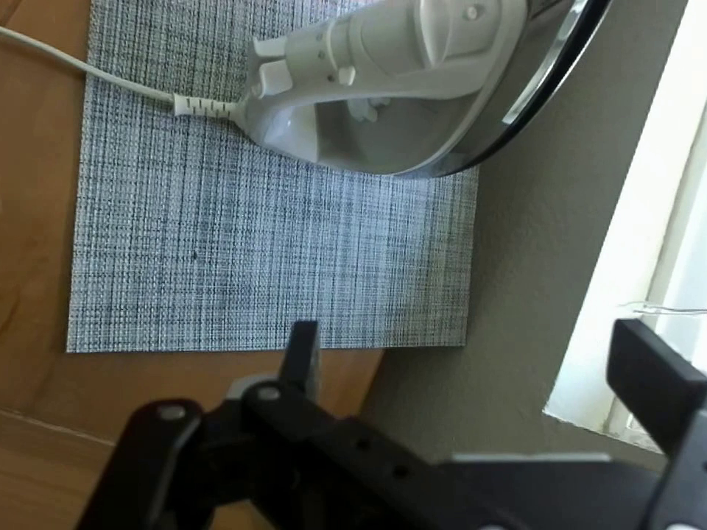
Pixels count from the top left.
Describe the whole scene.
A white and grey iron sits on a grey woven mat at the top of the view, with its pale cord running off to the left. The mat lies on a brown wooden surface beside a plain grey wall, and a bright white frame is on the right. The black jaws of a gripper reach in from the bottom.
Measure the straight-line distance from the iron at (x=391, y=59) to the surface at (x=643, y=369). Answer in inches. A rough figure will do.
My estimate is 7 inches.
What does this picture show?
A robot gripper's view of a clothes iron with a pale cord on a grey woven mat, which lies on a brown wooden surface.
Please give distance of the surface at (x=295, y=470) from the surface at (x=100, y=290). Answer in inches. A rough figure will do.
About 11 inches, straight-line.
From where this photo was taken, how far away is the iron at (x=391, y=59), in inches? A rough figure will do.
Somewhere near 10 inches.
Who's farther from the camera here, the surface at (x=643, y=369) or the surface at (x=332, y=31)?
The surface at (x=332, y=31) is deeper.
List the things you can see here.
An iron with its cord, a woven mat, a wooden surface, a grey wall, a white frame and a black gripper.
